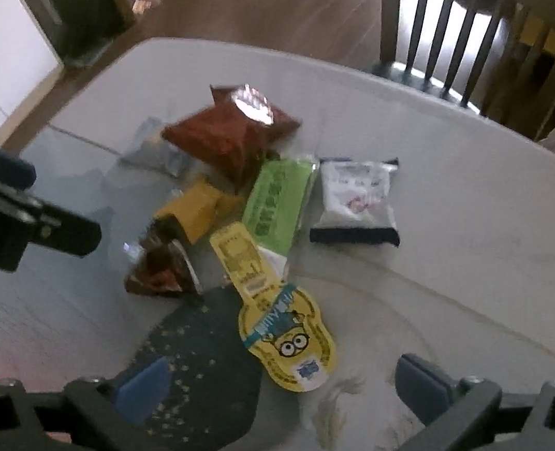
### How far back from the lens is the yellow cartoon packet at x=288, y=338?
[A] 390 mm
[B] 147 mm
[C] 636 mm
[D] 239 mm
D

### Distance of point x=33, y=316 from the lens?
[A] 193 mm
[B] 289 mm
B

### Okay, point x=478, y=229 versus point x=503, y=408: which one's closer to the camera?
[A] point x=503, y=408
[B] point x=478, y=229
A

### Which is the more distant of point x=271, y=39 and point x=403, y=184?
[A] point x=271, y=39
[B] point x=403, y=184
A

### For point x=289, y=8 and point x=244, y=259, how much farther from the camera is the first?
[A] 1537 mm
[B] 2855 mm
A

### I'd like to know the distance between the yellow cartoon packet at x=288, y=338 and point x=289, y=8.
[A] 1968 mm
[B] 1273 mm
A

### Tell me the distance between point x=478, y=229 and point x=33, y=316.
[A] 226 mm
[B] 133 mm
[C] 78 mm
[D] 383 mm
D

